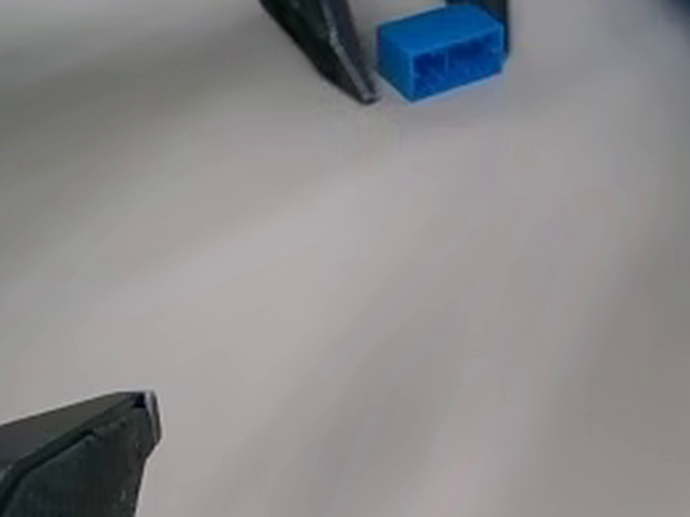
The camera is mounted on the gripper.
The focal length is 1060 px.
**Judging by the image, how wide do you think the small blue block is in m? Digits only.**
0.021

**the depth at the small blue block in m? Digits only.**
0.289

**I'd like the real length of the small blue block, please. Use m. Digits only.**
0.035

